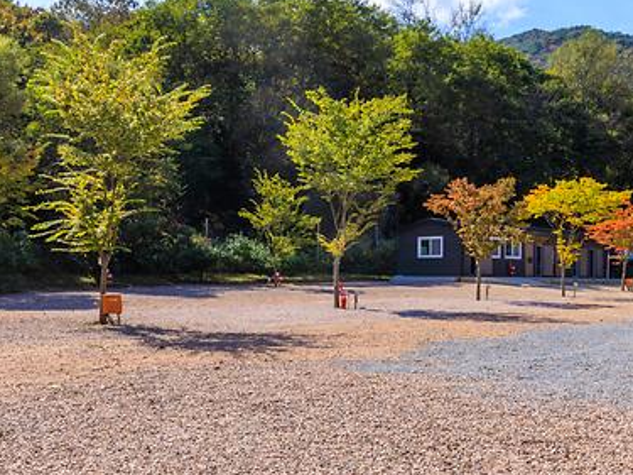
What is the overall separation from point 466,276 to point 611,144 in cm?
2251

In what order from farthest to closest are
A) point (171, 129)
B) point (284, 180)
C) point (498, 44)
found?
point (498, 44) → point (284, 180) → point (171, 129)

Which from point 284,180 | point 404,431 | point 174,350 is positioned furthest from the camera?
point 284,180

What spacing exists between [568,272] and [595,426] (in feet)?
159

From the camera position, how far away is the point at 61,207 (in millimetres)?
14780

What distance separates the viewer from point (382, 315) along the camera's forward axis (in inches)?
755

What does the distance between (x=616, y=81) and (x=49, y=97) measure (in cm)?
6072

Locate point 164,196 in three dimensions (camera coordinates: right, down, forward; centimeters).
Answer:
(-672, -179, 3383)

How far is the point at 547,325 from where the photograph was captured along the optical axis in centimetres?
1784

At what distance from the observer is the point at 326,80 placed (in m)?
47.4

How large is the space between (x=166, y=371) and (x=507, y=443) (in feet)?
13.9

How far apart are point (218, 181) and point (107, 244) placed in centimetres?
2932

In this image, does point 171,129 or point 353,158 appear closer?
point 171,129

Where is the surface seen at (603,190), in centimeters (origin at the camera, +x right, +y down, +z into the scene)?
(1645, -293, 5084)

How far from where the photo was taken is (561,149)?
59666 mm

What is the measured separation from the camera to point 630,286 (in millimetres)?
41354

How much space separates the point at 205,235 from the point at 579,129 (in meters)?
35.6

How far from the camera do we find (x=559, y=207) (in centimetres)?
4640

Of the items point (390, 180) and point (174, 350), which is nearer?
point (174, 350)

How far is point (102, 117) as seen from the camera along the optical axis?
1440cm

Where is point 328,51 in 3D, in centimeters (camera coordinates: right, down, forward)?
(47, -1108, 4737)

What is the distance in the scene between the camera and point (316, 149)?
24388 mm

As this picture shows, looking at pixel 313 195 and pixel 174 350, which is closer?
pixel 174 350
